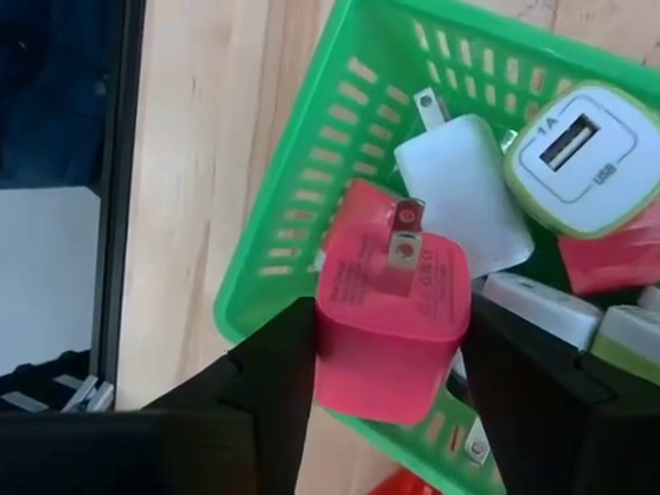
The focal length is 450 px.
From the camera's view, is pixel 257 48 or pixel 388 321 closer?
pixel 388 321

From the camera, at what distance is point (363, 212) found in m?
0.151

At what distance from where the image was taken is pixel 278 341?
8.1 centimetres

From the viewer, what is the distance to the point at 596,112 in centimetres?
10.2

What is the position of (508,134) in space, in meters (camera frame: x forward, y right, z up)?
(0.154, 0.063, 0.040)

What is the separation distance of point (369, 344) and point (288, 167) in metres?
0.063

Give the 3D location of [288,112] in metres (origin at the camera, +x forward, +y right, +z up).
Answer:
(0.194, -0.018, 0.058)

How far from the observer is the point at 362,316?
93 millimetres

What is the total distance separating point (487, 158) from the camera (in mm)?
123

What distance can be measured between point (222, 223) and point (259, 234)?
8.0 centimetres

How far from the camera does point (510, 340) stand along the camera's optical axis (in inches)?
3.04

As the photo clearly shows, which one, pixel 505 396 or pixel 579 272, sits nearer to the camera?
pixel 505 396

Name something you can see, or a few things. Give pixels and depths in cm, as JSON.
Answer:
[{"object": "green-rimmed white cube", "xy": [593, 145], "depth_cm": 10.4}, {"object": "pink charger cube", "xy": [391, 310], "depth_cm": 9.4}]

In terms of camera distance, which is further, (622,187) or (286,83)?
(286,83)

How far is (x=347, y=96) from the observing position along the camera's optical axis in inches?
5.54

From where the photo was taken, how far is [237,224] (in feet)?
0.689

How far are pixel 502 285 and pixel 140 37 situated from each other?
0.209 metres

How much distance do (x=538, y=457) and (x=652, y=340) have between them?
0.058 meters
